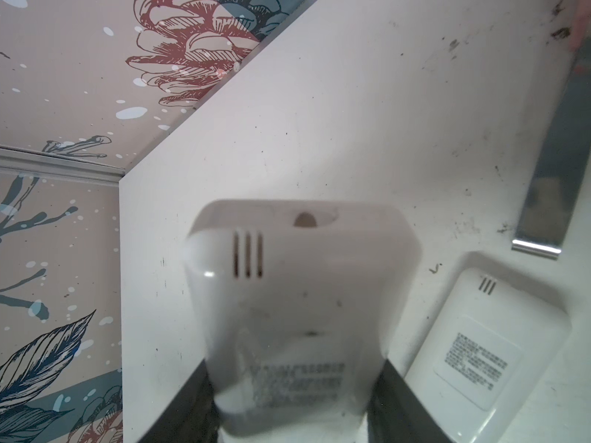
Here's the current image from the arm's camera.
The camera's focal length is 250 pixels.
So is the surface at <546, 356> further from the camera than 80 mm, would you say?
yes
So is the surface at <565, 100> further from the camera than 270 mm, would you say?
no
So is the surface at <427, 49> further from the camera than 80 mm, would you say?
yes
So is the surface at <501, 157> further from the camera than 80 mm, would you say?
yes
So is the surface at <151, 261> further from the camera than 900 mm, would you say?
no
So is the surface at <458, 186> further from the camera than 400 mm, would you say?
no
